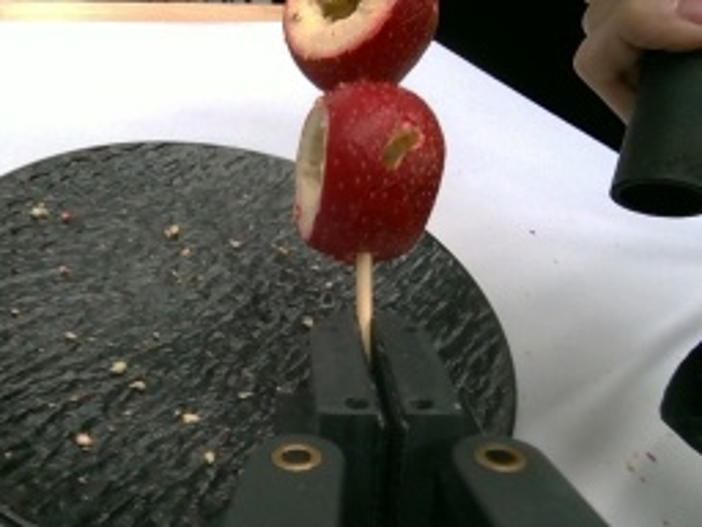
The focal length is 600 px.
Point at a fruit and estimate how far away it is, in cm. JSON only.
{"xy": [371, 149], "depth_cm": 8.0}
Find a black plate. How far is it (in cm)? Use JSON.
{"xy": [56, 284], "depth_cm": 20.8}
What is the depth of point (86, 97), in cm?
33.1
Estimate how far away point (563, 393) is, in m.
0.250
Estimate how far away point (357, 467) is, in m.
0.076
